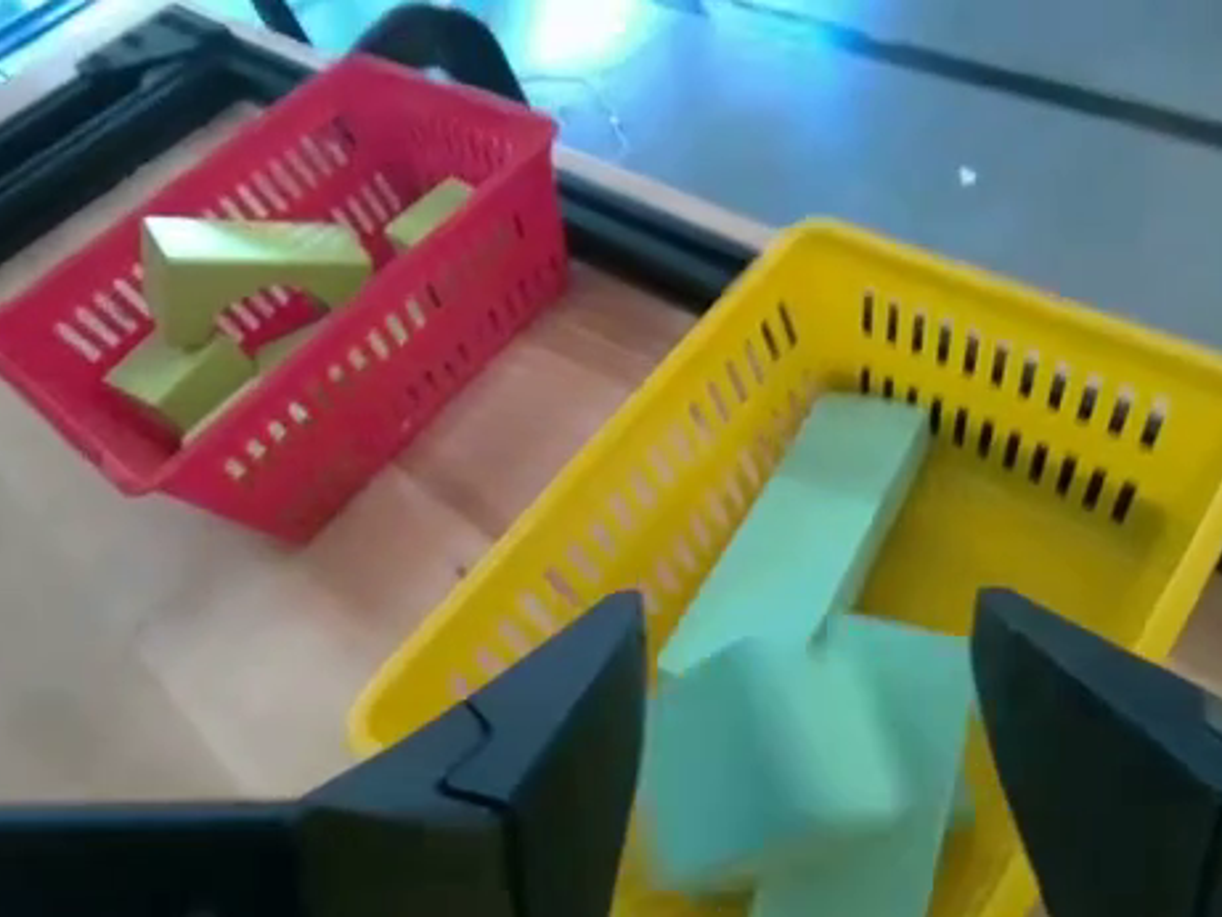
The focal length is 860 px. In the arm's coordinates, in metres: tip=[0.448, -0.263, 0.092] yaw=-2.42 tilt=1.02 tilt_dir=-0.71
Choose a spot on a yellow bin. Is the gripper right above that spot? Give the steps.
Yellow bin: pixel (1119, 422)
Going straight down, the gripper lands at: (859, 747)
Gap right in the picture: about 0.061 m
Gap up in the picture: about 0.070 m
Picture right, in the arm's axes = (cos(yaw), sin(yaw)) = (cos(-2.42), sin(-2.42)) = (-0.751, -0.661)
Picture up, in the arm's axes = (-sin(yaw), cos(yaw)) = (0.661, -0.751)
Move = gap right * picture right + gap up * picture up = 0.061 * (-0.751, -0.661) + 0.070 * (0.661, -0.751) = (0.000, -0.093) m
Goal = tip + move = (0.448, -0.263) + (0.000, -0.093) = (0.448, -0.356) m
Distance to move = sqrt(0.000^2 + (-0.093)^2) = 0.093 m
Lined up (within 0.02 m)? 0.093 >= 0.02, so no
